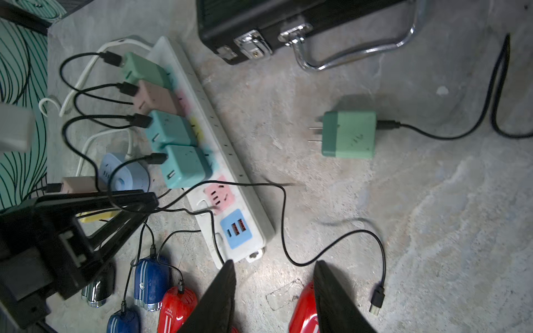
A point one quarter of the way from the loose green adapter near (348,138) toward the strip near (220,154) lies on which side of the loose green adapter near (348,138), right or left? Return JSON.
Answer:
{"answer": "left"}
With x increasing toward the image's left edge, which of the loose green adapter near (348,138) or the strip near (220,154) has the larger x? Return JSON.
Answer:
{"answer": "the strip"}
